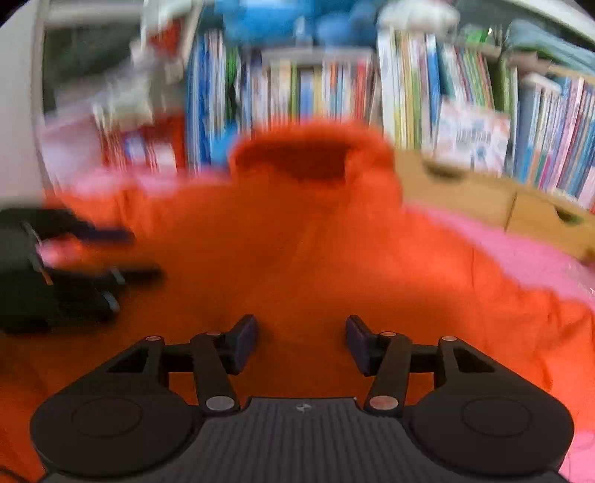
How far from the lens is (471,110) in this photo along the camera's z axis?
314 mm

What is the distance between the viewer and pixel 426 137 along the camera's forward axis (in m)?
0.416

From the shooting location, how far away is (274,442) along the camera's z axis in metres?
0.045

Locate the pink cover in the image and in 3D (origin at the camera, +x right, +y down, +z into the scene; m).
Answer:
(528,256), at (0.335, 0.000, 0.316)

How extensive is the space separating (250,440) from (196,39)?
0.607 m

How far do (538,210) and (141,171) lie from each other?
0.770 metres

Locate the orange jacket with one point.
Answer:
(316, 253)

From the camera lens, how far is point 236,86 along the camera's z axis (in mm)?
446

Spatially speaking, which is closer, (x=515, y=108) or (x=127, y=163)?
(x=515, y=108)

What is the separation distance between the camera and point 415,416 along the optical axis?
0.164 ft

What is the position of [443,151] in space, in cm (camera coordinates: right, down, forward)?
(21.0, -15.9, 36.0)

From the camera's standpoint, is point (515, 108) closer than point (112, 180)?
Yes

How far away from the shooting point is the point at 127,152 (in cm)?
57.7

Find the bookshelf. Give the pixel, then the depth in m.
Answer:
(465,104), 0.314 m

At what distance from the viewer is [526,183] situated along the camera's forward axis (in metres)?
0.336

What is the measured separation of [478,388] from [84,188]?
666 mm

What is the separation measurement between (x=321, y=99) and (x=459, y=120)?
239 millimetres

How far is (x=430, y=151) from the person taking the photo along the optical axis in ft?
1.242

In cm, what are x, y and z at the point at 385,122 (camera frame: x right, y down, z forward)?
(14.5, -23.7, 43.8)

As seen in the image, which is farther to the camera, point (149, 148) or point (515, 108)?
point (149, 148)
